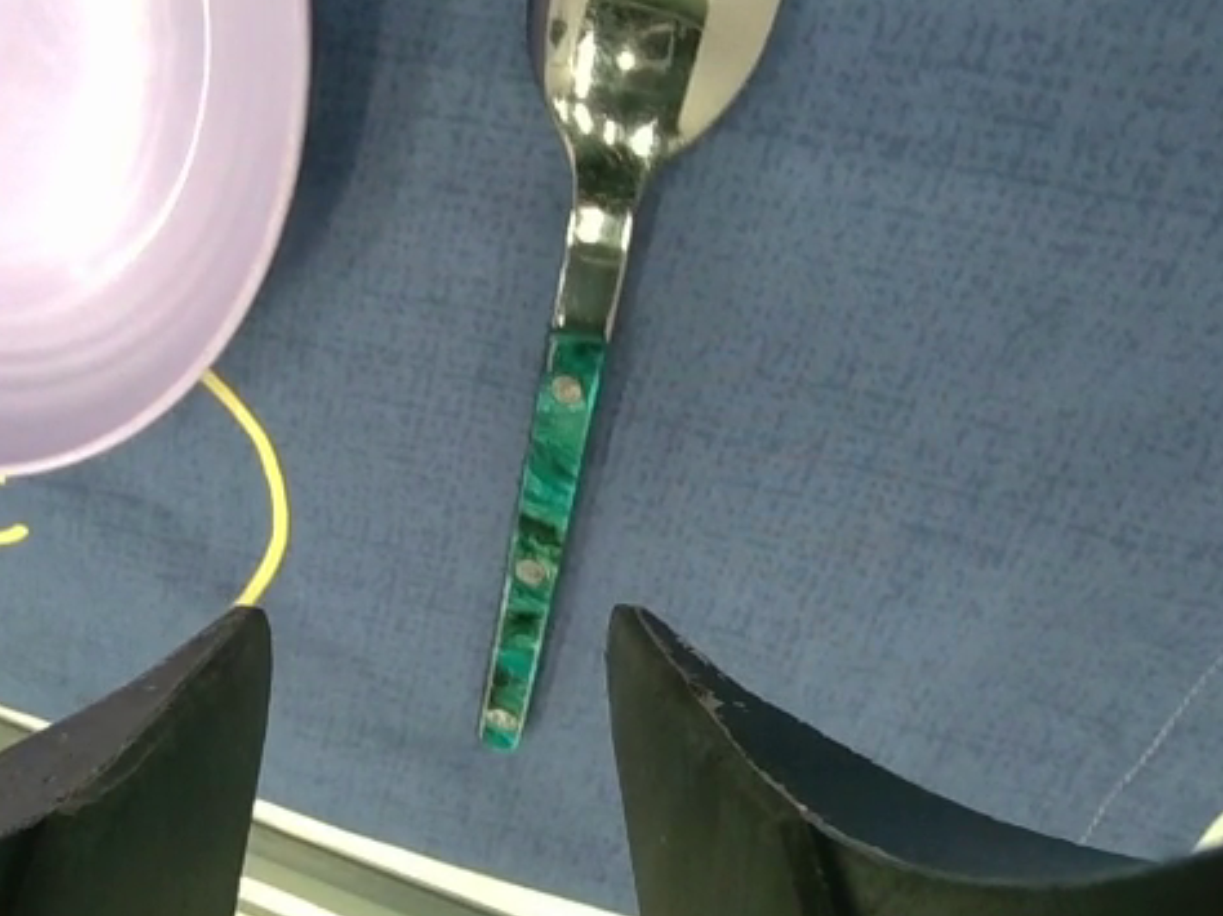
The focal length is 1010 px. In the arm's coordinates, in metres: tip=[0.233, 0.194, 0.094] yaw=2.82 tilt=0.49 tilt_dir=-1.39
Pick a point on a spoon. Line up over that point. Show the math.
Spoon: at (579, 344)
Where the gripper would land: (527, 433)
Offset right in the picture ~ 0.010 m
Offset up in the picture ~ 0.020 m
Picture right, in the arm's axes = (cos(yaw), sin(yaw)) = (cos(2.82), sin(2.82)) = (-0.949, 0.316)
Picture up, in the arm's axes = (-sin(yaw), cos(yaw)) = (-0.316, -0.949)
Move = offset right * picture right + offset up * picture up = 0.010 * (-0.949, 0.316) + 0.020 * (-0.316, -0.949) = (-0.016, -0.016) m
New position = tip + move = (0.233, 0.194) + (-0.016, -0.016) = (0.217, 0.178) m
Length of the move = sqrt((-0.016)**2 + (-0.016)**2) = 0.023 m
Lined up before moving (within 0.02 m)? 0.023 >= 0.02, so no
